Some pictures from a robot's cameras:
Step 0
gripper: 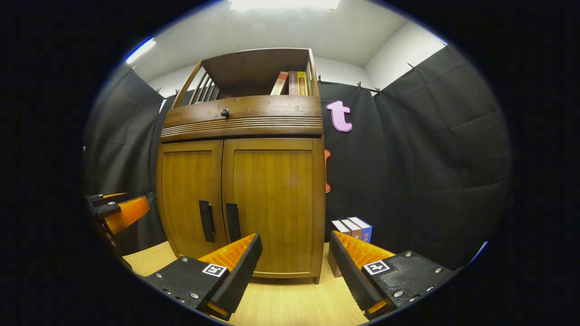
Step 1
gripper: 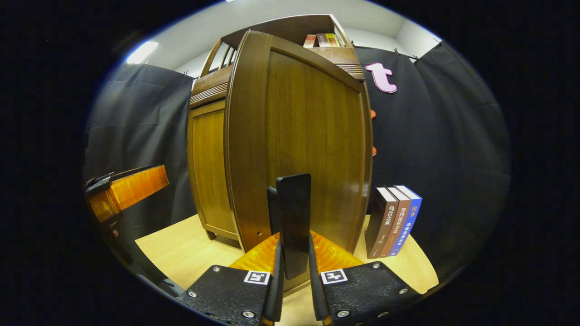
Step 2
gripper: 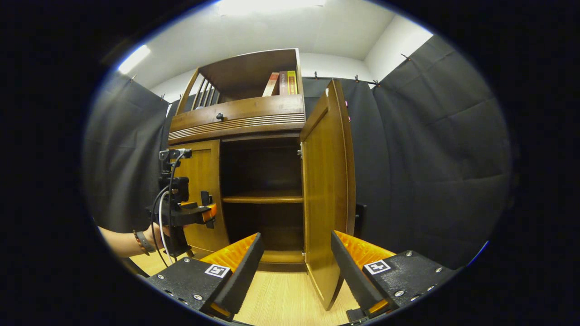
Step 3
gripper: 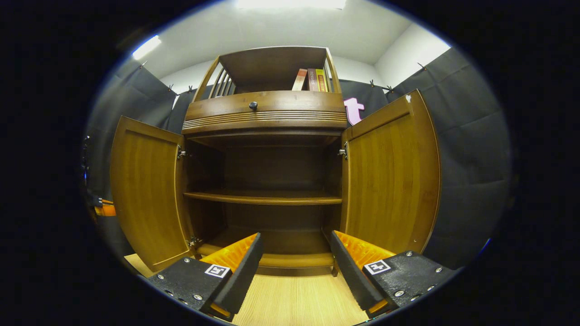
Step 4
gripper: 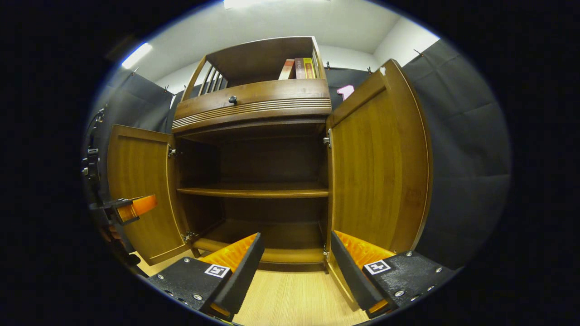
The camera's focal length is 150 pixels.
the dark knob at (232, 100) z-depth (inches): 15
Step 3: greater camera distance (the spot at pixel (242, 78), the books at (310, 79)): spot at pixel (242, 78)
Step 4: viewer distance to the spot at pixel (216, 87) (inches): 29
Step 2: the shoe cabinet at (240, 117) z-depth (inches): 18
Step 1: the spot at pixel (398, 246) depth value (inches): 13
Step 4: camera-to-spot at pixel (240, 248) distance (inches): 4
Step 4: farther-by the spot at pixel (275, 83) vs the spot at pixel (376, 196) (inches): 9
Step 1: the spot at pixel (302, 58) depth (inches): 6
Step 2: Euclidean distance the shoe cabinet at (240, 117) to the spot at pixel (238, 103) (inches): 3
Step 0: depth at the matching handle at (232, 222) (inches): 14
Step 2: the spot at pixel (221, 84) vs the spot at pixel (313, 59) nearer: spot at pixel (221, 84)
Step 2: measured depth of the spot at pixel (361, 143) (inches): 37
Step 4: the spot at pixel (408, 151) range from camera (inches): 4
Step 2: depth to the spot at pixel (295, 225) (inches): 31
